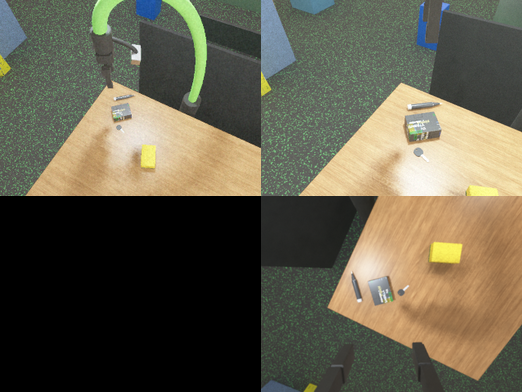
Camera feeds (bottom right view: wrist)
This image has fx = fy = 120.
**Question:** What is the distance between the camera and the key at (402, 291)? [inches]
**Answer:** roughly 18.3 inches

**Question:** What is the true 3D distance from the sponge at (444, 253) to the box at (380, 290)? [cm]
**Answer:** roughly 24.7 centimetres

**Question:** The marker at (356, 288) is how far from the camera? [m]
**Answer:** roughly 0.445 metres

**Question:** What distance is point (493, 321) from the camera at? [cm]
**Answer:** roughly 49.5 centimetres

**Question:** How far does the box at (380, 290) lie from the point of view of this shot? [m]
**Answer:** roughly 0.426 metres

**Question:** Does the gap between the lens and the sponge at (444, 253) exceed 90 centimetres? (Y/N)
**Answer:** N

